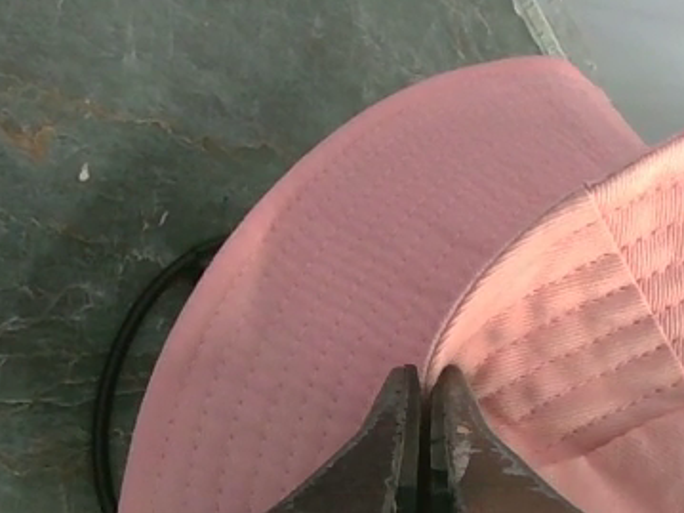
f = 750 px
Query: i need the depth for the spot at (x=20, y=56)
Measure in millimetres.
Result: I'd estimate 233 millimetres.
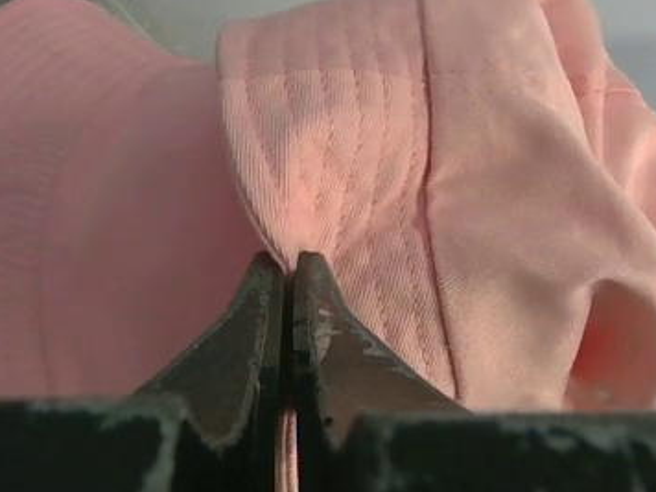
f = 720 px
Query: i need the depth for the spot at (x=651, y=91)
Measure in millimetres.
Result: I'd estimate 877 millimetres.
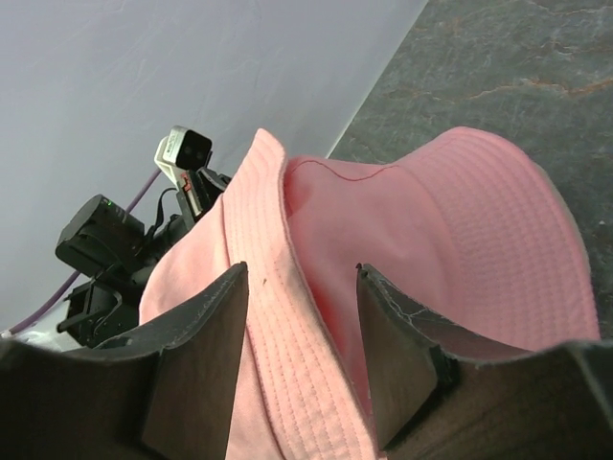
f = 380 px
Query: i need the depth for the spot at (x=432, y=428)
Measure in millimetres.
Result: I'd estimate 67 millimetres.
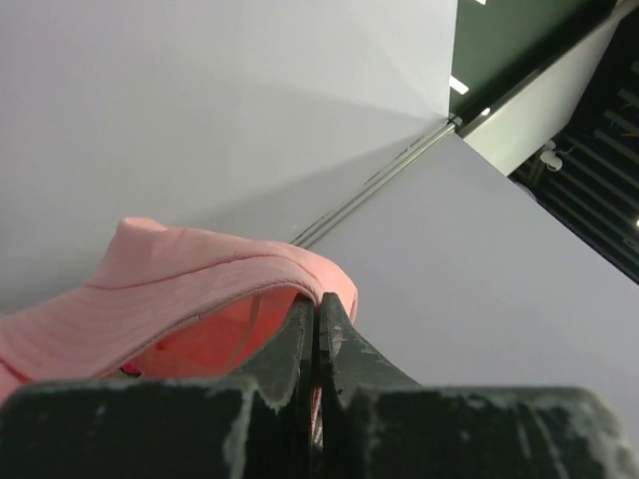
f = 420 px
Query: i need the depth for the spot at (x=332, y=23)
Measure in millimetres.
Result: I'd estimate 620 millimetres.
